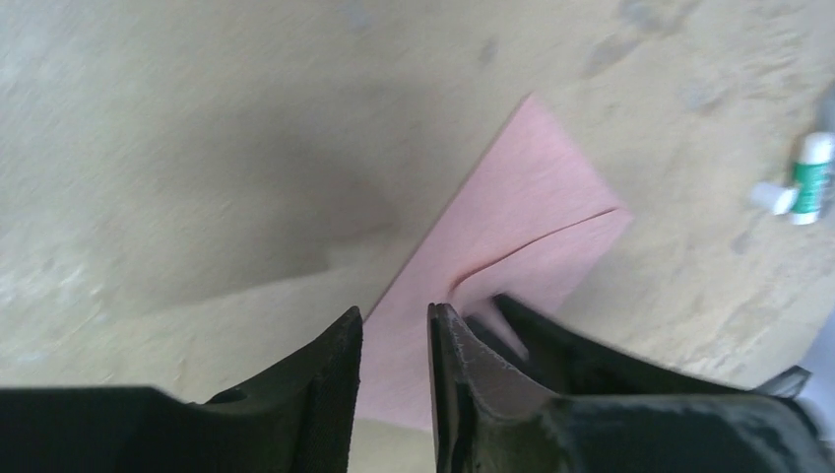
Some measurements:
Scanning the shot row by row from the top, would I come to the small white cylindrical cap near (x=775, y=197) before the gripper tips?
Yes.

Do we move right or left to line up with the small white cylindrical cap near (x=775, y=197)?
It's right for the small white cylindrical cap near (x=775, y=197).

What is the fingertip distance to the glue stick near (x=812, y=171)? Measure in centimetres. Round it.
approx 34 cm

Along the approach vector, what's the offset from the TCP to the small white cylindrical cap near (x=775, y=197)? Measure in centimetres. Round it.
14 cm in the pointing direction.

